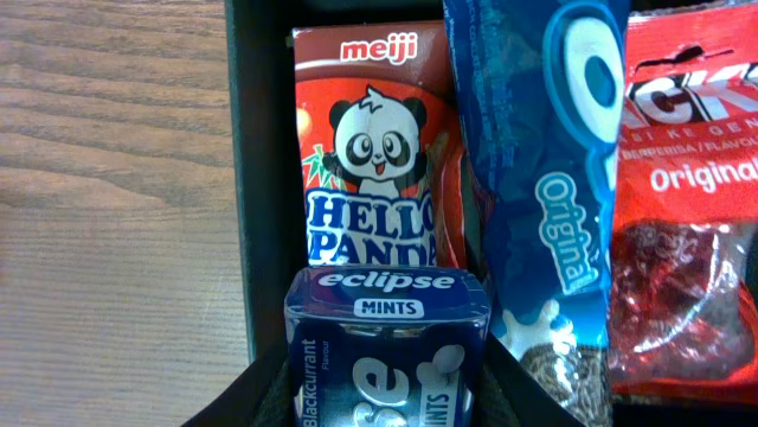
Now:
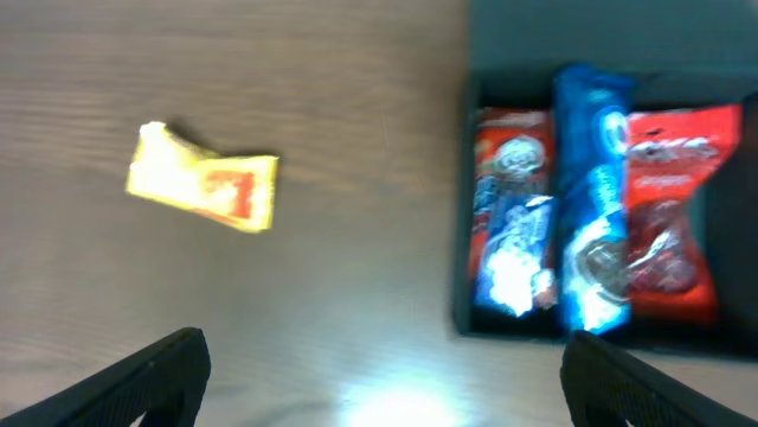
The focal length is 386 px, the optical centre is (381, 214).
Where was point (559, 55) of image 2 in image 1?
out of view
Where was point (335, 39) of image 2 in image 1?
out of view
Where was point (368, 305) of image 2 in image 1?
[181, 401]
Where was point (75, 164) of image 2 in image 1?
out of view
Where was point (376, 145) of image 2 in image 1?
[149, 121]
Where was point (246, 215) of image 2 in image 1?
out of view
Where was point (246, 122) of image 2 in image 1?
out of view
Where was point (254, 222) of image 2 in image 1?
out of view
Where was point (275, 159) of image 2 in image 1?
out of view
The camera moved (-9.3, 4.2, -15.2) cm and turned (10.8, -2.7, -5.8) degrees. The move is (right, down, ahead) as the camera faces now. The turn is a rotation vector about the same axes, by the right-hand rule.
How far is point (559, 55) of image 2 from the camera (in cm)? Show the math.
Same point in image 1: out of view, so can't triangulate
Estimated depth ~ 25.5 cm
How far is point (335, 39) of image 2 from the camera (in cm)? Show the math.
Same point in image 1: out of view, so can't triangulate
Estimated depth ~ 35.8 cm
